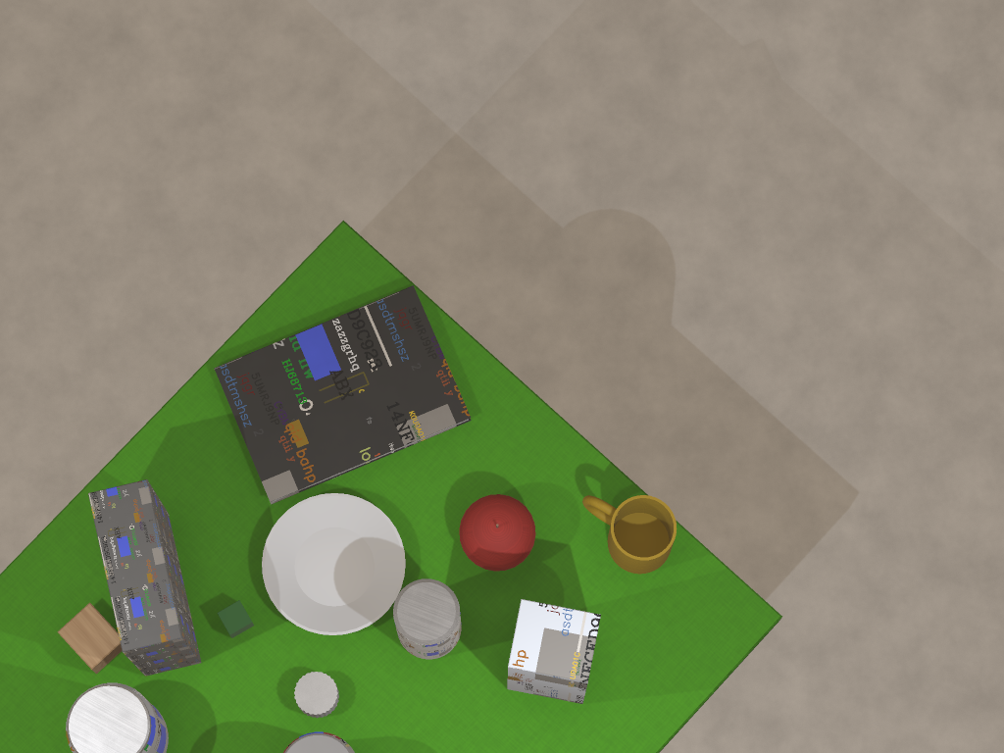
Check whether the distance from the camera to the block at x=92, y=637 exceeds 2 meters. Reply YES or NO. -> YES
Check whether the distance from the camera to the mug at x=636, y=531 exceeds 5 meters. Reply YES or NO. -> NO
Check whether the distance from the camera to the spot at pixel x=679, y=40 exceeds 2 meters. Reply YES or NO. -> YES
Check whether the distance from the camera to the spot at pixel x=328, y=546 exceeds 5.1 meters. Reply YES or NO. -> NO
Check whether the distance from the camera to the spot at pixel x=386, y=302 exceeds 1 meter. Reply YES or NO. -> YES
